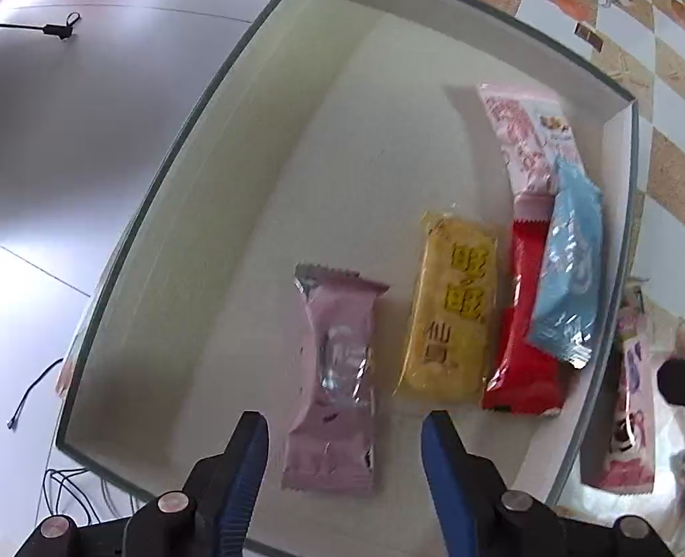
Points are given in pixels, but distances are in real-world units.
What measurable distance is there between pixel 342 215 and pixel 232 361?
7.9 cm

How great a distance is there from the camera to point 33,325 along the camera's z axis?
2.320 feet

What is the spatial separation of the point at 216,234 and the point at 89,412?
0.097m

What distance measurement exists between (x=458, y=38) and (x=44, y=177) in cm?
95.6

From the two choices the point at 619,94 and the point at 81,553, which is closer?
the point at 81,553

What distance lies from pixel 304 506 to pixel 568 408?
12.4 centimetres

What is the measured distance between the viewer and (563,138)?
0.604ft

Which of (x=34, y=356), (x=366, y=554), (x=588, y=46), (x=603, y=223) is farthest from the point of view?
(x=34, y=356)

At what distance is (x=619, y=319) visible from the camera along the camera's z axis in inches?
7.45

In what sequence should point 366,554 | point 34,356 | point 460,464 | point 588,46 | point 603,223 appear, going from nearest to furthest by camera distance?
point 460,464 → point 366,554 → point 603,223 → point 588,46 → point 34,356

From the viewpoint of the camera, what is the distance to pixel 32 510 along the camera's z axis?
2.037 feet

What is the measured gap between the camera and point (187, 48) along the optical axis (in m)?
0.855

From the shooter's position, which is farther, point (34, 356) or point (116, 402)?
point (34, 356)

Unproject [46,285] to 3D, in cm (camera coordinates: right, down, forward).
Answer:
(-62.9, -0.1, 72.6)

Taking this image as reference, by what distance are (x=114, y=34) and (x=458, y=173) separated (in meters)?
1.134

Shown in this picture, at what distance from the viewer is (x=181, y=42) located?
859 mm

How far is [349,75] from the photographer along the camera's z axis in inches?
7.89

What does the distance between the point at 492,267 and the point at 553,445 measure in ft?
0.277

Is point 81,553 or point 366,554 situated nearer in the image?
point 81,553

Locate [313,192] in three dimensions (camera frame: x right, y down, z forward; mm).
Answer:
(-13, -39, 186)

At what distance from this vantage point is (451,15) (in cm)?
19.7

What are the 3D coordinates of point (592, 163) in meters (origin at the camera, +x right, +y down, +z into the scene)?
(0.143, -0.069, 0.202)

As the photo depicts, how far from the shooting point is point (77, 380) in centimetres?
13.7
